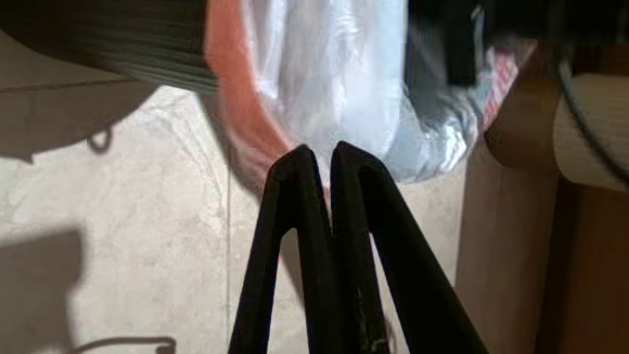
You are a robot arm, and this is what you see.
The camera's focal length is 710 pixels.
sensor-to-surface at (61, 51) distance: 42 cm
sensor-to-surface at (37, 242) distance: 47 cm
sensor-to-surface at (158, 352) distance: 59 cm
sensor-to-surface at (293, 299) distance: 79 cm
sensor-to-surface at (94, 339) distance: 53 cm
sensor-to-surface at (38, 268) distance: 48 cm
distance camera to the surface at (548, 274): 130 cm
